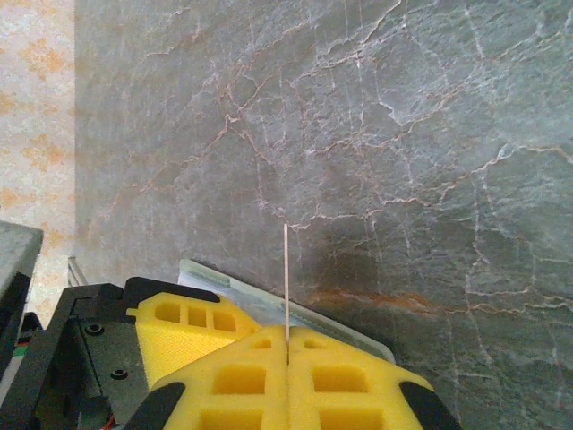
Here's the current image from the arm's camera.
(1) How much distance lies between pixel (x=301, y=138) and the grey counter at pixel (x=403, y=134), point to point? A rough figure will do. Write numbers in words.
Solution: two inches
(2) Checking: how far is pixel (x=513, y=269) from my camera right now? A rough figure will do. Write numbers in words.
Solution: three inches
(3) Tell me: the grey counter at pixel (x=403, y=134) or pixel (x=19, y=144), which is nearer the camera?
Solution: the grey counter at pixel (x=403, y=134)
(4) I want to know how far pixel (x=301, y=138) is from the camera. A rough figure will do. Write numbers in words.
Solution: six inches
